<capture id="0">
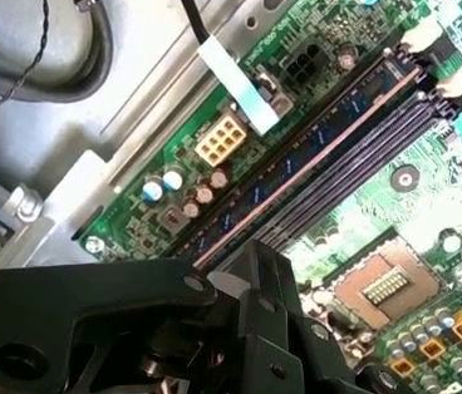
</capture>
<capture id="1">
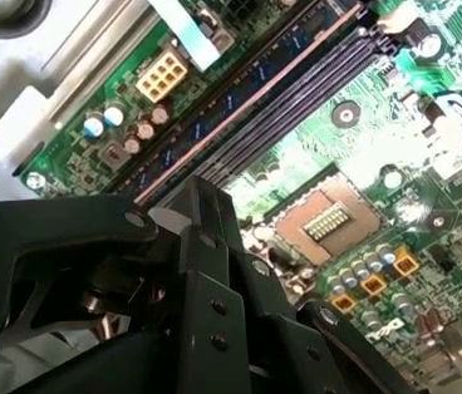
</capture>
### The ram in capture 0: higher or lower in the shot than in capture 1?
lower

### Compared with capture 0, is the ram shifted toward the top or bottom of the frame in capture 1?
top

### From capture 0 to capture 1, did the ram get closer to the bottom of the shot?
no

